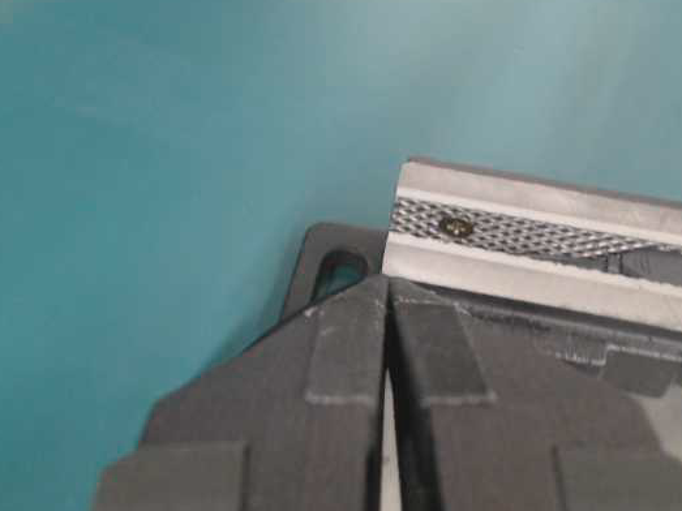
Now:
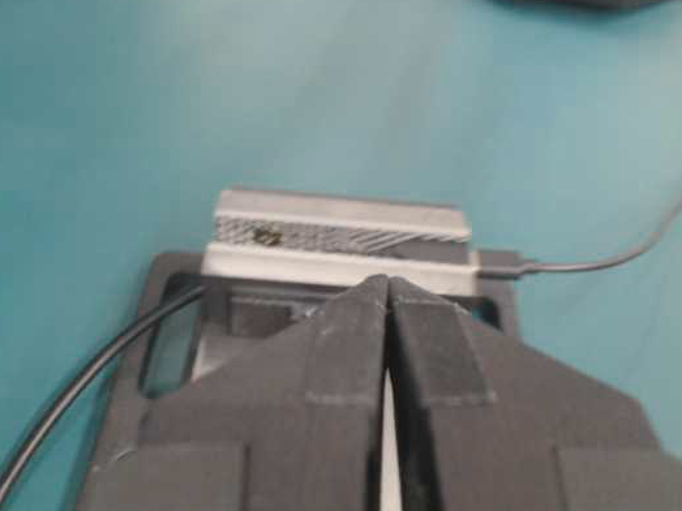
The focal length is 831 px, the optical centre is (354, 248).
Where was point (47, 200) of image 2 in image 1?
[186, 145]
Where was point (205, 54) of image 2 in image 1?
out of view
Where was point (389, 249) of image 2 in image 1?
[614, 260]
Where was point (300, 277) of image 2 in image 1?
[503, 290]
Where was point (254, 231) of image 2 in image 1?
[442, 219]
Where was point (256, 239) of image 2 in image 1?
[443, 228]
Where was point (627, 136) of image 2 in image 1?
out of view
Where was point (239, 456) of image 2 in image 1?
on the gripper
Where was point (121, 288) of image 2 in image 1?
[267, 264]
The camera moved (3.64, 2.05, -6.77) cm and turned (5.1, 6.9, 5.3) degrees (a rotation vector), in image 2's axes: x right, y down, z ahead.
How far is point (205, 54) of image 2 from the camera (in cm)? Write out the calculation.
Match in image 1: out of view, so can't triangulate
Estimated depth ~ 53.5 cm
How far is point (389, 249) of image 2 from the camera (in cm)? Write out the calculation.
Match in image 1: (614, 260)
Lens distortion: small
Without the rotation = (614, 260) rotated by (-5.1, -6.9, -5.3) degrees = (512, 314)
Shift in x = 512 - 389 = 123 px
Pixels from centre = 512 - 354 = 158 px
Depth = (focal length * move right - pixels from centre * move ahead) / shift = (831 * 3.64 - 158 * (-6.77)) / 123 = (3024.84 - (-1069.66)) / 123 = 4094.5 / 123 = 33.3 cm
